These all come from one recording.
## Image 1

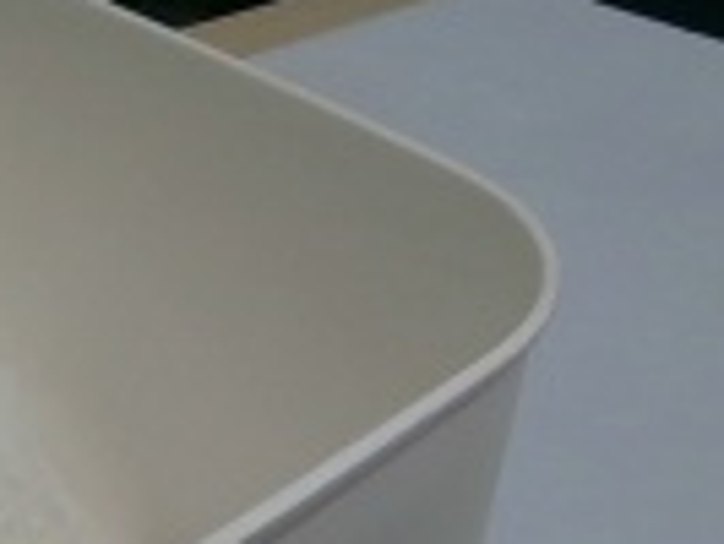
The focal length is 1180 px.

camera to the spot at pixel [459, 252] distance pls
It's about 179mm away.
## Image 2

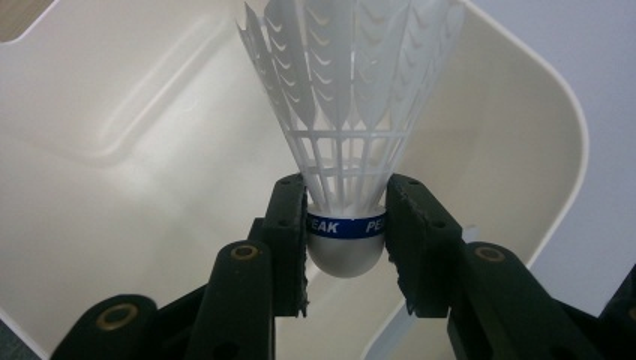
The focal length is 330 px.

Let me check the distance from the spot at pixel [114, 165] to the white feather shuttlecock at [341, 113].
Straight line: 248mm.
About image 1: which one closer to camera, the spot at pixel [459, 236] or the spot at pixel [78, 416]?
That would be the spot at pixel [459, 236].
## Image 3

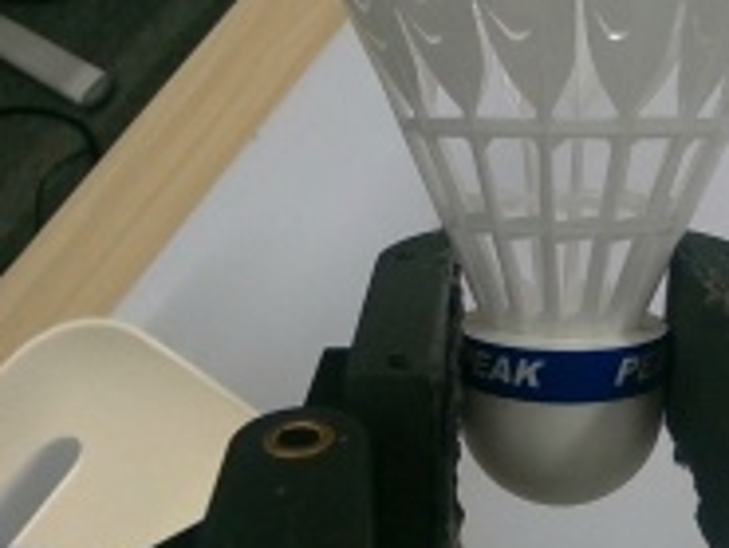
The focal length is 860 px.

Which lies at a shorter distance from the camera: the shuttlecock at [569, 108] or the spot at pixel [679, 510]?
The shuttlecock at [569, 108].
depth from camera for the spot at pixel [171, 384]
Roughly 324mm from the viewpoint.
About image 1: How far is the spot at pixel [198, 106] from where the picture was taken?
Its depth is about 215mm.
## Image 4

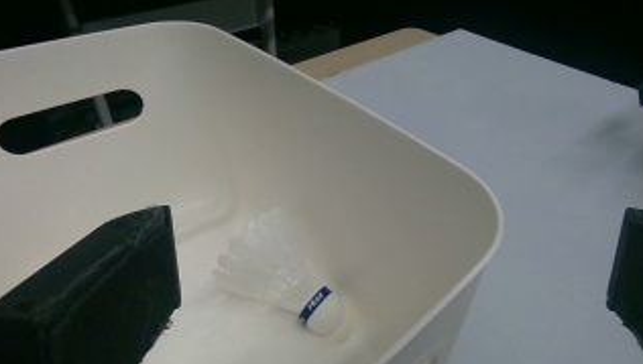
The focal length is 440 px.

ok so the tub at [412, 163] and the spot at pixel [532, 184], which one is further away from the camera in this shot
That would be the spot at pixel [532, 184].
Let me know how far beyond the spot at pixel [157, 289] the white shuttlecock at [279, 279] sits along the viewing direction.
Looks like 202mm.
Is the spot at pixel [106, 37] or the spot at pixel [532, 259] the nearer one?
Closer: the spot at pixel [106, 37]
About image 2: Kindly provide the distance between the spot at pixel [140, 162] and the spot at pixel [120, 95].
Roughly 55mm in a straight line.
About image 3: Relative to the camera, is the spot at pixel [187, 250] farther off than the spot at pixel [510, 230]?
Yes
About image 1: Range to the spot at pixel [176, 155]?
Roughly 224mm from the viewpoint.
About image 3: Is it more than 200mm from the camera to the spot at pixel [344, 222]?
Yes
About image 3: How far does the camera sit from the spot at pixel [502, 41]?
About 67mm from the camera.
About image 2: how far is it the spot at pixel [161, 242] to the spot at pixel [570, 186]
Close to 253mm.
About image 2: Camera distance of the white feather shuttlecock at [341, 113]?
Around 69mm.
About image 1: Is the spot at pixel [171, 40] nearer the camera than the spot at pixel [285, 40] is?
Yes
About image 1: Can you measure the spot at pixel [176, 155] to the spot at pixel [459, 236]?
Straight line: 69mm.
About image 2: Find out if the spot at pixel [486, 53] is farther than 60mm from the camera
Yes
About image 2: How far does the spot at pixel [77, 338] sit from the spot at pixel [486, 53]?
roughly 144mm
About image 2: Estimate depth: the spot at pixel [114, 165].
Looks like 255mm.
